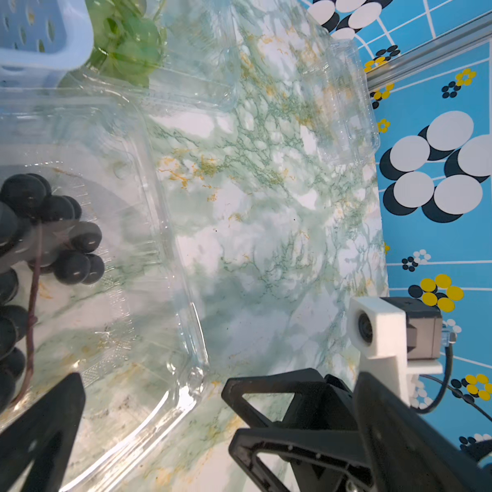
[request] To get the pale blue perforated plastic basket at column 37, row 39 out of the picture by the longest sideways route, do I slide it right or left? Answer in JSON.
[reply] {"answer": "right"}
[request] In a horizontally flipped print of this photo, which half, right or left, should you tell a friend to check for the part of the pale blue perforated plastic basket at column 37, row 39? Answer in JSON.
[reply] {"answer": "right"}
